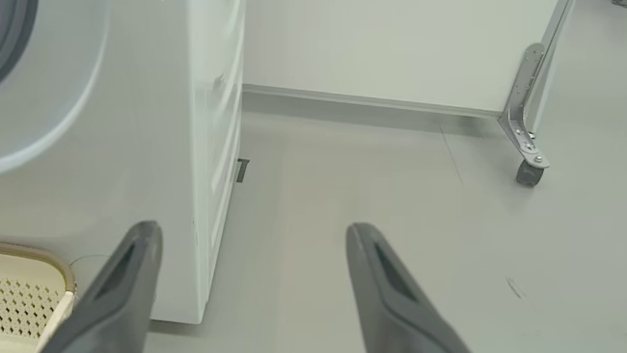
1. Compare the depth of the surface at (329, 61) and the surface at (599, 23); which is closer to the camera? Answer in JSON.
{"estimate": "surface at (329, 61)"}
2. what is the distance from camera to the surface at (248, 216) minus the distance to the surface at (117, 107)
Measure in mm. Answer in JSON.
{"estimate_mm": 412}
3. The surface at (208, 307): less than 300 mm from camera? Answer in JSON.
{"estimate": false}
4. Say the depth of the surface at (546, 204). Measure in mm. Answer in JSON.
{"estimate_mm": 959}
